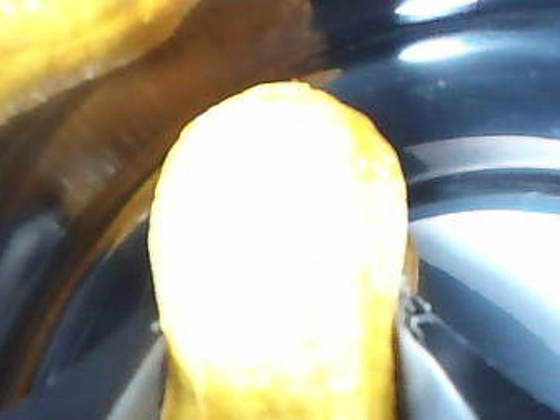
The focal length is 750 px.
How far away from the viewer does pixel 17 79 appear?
11.4 cm

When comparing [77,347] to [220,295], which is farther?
[77,347]

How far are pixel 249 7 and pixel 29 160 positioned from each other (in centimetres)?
4.5

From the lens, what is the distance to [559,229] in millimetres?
161

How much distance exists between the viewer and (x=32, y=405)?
0.092 m

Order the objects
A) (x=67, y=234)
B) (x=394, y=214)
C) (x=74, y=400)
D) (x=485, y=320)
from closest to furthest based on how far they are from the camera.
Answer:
(x=74, y=400)
(x=394, y=214)
(x=67, y=234)
(x=485, y=320)

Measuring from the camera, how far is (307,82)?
0.469ft

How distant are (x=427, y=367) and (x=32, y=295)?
2.79 inches

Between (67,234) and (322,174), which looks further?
(67,234)

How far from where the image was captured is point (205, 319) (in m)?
0.105

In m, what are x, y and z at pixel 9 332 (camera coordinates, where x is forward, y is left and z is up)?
(0.132, 0.047, -0.021)

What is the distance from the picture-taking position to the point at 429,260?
0.162 meters

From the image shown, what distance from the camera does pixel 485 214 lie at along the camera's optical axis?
162mm

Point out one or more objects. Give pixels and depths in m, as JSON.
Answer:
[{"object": "corn", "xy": [274, 324], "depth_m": 0.104}]

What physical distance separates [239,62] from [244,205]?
0.039 meters

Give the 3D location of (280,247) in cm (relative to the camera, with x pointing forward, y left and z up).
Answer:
(10.5, 0.0, -0.5)

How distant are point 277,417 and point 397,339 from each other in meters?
0.024

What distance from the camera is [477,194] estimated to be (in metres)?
0.160
